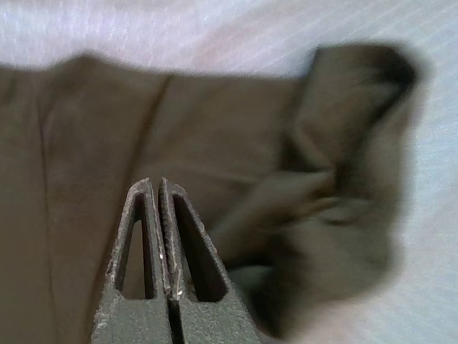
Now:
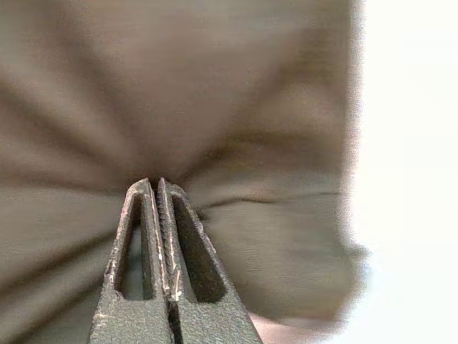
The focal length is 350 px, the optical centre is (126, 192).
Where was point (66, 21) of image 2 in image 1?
[289, 198]
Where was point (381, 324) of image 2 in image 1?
out of view
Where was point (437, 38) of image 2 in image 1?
out of view
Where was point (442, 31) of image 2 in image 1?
out of view
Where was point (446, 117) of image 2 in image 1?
out of view
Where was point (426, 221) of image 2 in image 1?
out of view
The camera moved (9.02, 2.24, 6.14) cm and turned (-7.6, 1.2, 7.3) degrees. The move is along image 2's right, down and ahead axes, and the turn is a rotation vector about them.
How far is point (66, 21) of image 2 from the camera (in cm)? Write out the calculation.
Match in image 1: (289, 198)
Lens distortion: small
Without the rotation = (289, 198) rotated by (7.6, -1.2, -7.3) degrees = (278, 131)
Parallax in x = 278 - 66 = 212 px
Pixels from centre = 278 - 126 = 152 px
Depth = (focal length * move right - pixels from centre * move ahead) / parallax = (350 * 9.02 - 152 * 6.14) / 212 = (3157 - 933.28) / 212 = 2223.72 / 212 = 10.5 cm
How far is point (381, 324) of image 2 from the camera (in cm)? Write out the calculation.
Match in image 1: out of view, so can't triangulate
Depth by eye ~ 13.6 cm
